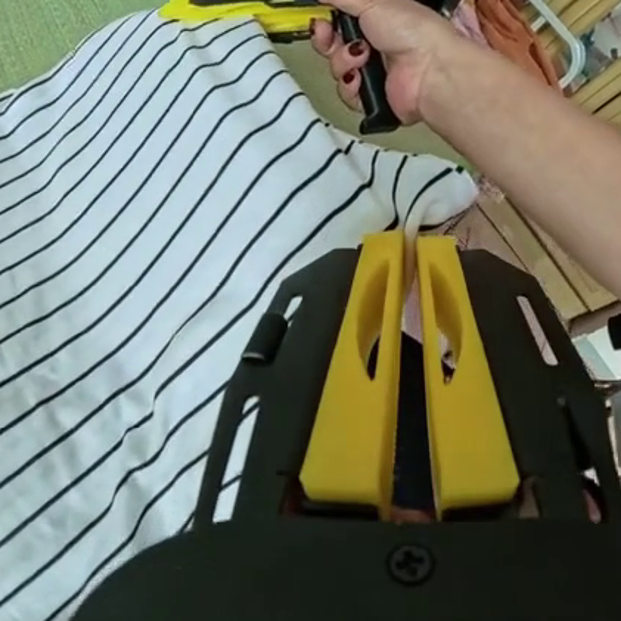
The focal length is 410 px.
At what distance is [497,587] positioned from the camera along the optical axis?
45 millimetres

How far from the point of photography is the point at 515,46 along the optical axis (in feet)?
3.101

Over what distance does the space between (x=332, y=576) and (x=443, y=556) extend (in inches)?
0.60

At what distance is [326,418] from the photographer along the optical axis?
0.077 m

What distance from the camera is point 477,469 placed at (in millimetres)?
64

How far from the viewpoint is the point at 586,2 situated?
905mm

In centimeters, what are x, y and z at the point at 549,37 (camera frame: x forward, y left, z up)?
(99.8, -74.5, 88.8)

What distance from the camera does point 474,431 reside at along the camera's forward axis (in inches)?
2.74

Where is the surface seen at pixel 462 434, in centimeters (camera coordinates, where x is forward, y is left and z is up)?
(7.0, -2.6, -2.3)

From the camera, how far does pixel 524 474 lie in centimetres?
6.2

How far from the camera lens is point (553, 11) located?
98.4cm

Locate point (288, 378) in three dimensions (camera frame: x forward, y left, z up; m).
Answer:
(0.085, 0.005, -0.014)

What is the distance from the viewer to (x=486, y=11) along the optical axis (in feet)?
2.953
